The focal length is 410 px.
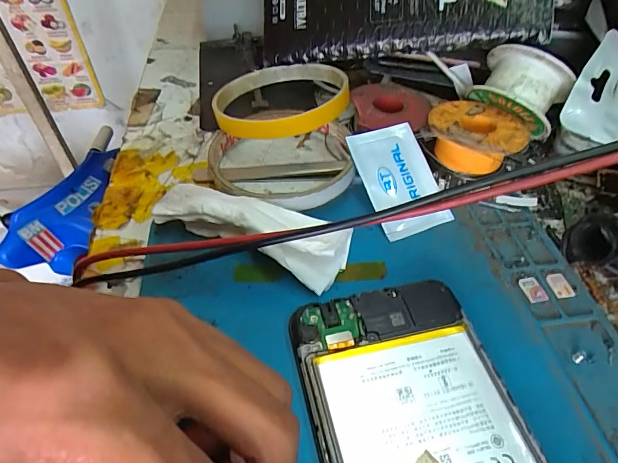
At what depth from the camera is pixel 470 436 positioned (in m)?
0.136

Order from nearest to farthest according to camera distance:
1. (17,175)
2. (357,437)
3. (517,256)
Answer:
(357,437) < (517,256) < (17,175)

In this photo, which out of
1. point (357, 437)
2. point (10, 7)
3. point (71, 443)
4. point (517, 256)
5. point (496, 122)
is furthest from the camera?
point (10, 7)

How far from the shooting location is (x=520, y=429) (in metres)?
0.138

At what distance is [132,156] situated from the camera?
0.244m

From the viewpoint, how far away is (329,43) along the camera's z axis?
0.844 ft

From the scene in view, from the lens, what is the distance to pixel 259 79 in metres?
0.277

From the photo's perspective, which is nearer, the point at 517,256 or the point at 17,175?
the point at 517,256

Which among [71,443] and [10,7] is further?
[10,7]

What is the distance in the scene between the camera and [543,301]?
0.596 feet

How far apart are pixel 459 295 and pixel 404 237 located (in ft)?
0.138

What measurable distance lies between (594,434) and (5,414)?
17.8 cm

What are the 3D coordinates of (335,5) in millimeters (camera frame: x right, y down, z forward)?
(17, -141, 255)

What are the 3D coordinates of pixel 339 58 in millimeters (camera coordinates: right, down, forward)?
(20, -113, 266)

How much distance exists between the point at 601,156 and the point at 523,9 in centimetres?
13.7

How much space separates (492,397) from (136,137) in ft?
0.787

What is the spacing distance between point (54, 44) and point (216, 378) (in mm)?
1547

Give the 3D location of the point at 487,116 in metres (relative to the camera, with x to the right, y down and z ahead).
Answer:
(0.101, -0.065, 0.231)

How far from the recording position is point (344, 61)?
0.268 metres

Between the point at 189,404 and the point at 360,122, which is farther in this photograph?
the point at 360,122

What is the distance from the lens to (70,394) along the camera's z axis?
82 millimetres

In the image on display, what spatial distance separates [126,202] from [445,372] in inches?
6.91

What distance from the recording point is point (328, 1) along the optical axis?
0.258 meters
